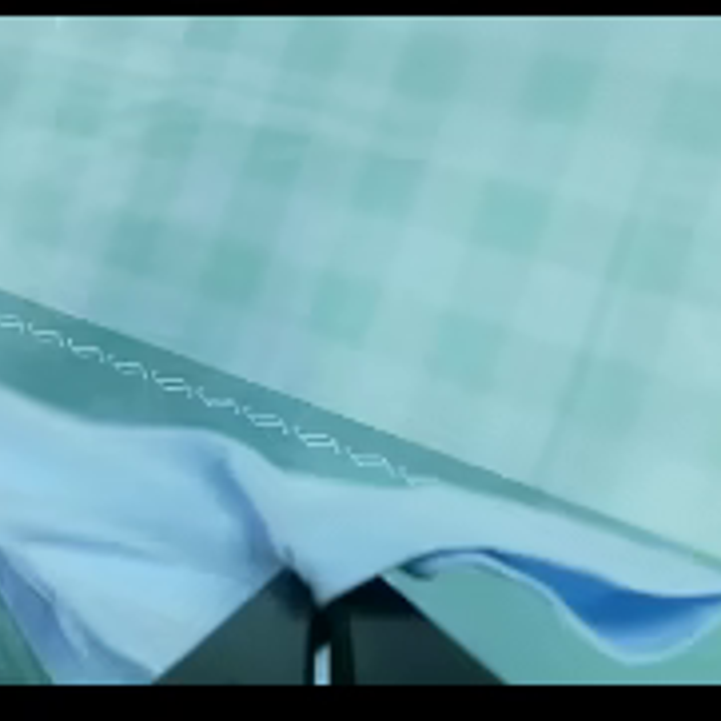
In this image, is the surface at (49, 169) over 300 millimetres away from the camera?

yes

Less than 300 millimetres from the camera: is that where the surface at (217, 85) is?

no

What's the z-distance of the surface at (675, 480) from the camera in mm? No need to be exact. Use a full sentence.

The estimated depth of the surface at (675, 480) from the camera is 470 millimetres.

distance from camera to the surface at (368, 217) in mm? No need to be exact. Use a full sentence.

Along the camera's viewing axis, the surface at (368, 217) is 543 millimetres out.

